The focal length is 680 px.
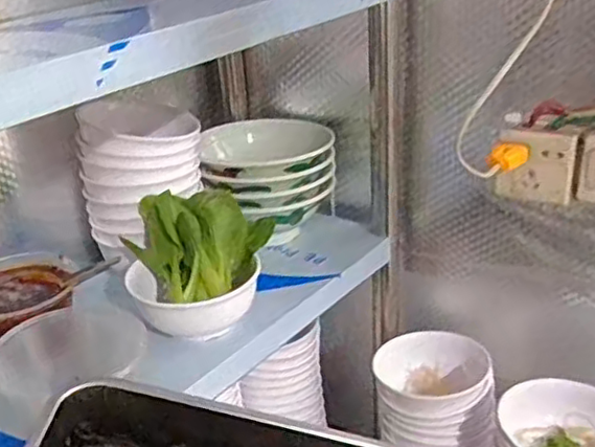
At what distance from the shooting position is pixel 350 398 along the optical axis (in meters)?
1.094

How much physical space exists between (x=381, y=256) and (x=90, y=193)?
1.311ft

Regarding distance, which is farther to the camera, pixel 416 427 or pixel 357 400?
pixel 357 400

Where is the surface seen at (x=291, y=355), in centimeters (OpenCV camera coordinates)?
(-1.1, 20.9, 108.1)

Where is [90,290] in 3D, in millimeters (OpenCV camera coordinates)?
(-261, 84, 831)

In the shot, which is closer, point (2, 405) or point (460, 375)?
point (2, 405)

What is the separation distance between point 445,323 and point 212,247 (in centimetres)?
45.0

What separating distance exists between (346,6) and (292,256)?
33.0 centimetres

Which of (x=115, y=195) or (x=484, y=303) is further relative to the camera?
(x=484, y=303)

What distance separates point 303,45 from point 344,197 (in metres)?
0.240

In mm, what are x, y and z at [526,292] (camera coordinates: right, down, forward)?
(308, 96, 987)

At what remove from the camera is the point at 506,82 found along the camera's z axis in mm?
883

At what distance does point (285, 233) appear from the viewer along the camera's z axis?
97.4cm

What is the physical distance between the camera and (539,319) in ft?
3.258

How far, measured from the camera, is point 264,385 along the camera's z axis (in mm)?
1045

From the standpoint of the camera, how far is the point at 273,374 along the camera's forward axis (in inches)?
41.69

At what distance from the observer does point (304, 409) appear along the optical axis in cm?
108.2

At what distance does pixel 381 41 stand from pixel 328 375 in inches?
20.56

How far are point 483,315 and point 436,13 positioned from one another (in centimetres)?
42.8

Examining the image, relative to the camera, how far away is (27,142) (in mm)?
890

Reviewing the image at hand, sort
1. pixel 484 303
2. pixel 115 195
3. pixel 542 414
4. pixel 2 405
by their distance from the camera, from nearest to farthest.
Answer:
pixel 2 405, pixel 115 195, pixel 542 414, pixel 484 303

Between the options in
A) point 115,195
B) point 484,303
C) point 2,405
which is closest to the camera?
point 2,405

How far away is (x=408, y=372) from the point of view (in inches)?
40.91
